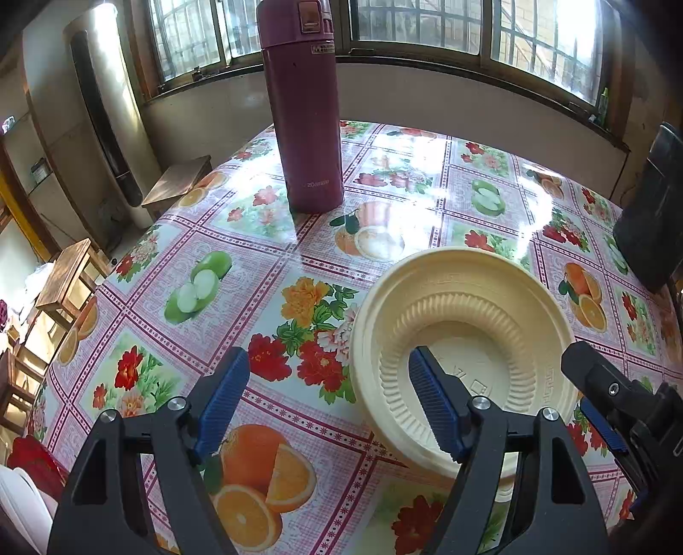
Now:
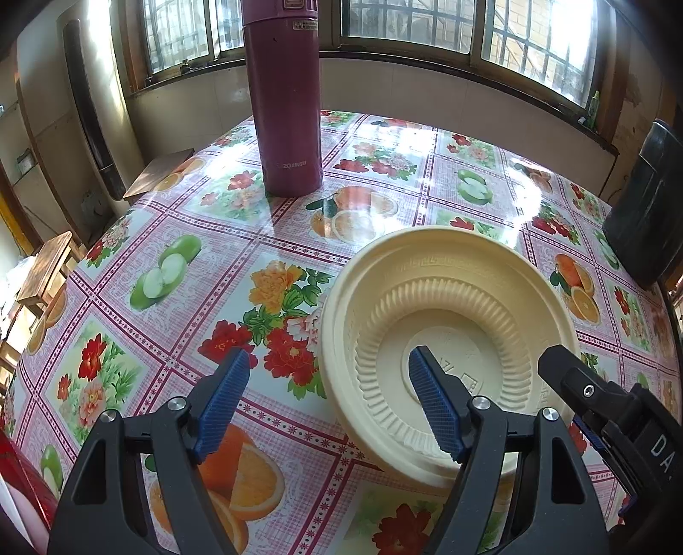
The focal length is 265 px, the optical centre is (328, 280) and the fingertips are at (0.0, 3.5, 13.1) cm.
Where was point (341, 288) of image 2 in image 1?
[369, 306]
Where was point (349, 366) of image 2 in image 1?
[375, 374]
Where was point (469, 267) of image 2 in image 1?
[481, 283]
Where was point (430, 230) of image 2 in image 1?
[446, 251]
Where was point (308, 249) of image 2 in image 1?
[334, 266]
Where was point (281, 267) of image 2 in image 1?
[309, 283]
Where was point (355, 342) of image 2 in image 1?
[379, 353]
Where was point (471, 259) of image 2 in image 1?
[483, 276]
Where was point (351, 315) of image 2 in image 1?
[377, 329]
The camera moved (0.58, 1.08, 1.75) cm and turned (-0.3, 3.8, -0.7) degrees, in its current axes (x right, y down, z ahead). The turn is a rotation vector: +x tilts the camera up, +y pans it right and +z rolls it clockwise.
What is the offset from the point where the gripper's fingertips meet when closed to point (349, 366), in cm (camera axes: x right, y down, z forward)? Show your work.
In image 1: (375, 374)
Lens distortion: small
Corrected for the turn = (375, 374) rotated by (0.3, -3.8, 0.7) degrees = (356, 372)
Shift in x = 356 − 349 = 7 px, too small to triangulate
Depth ≈ 11.2 cm
Right of the camera ≈ 0.9 cm
Down from the camera ≈ 3.8 cm
From the fingertips = (right, down, depth) − fingertips = (0.9, 3.8, 11.2) − (0.0, 3.5, 13.1) = (0.9, 0.3, -1.9) cm
Between the fingers? yes
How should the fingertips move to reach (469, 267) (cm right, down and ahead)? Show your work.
In image 1: (481, 283)
Lens distortion: too large to triangulate
Depth ≈ 15.2 cm
Right of the camera ≈ 9.0 cm
Down from the camera ≈ -0.8 cm
From the fingertips = (right, down, depth) − fingertips = (9.0, -0.8, 15.2) − (0.0, 3.5, 13.1) = (9.0, -4.3, 2.1) cm
Between the fingers? no
